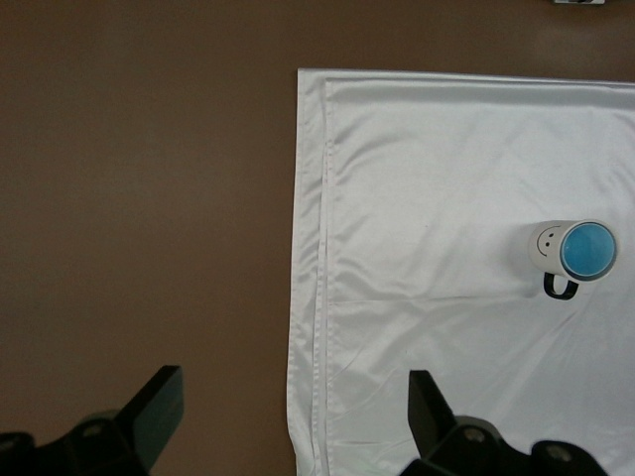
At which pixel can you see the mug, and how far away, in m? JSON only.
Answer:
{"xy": [550, 246], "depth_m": 0.572}

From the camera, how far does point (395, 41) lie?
603 mm

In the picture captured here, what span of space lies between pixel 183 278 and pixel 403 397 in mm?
418

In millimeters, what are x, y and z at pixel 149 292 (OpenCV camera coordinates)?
(-279, 81, 624)

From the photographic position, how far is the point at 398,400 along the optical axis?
0.65 meters

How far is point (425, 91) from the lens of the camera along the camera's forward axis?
1.995 feet

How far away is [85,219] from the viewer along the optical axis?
2.010ft

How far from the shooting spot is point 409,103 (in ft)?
2.00

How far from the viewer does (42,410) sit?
2.071 ft

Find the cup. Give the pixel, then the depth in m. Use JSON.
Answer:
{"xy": [587, 250], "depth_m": 0.550}

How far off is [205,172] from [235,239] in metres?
0.12

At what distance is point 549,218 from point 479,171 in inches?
5.62

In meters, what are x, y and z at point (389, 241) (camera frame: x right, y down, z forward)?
(0.112, -0.001, 0.628)

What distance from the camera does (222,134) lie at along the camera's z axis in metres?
0.61

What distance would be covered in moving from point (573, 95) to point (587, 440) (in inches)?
23.11

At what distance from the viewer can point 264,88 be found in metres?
0.60
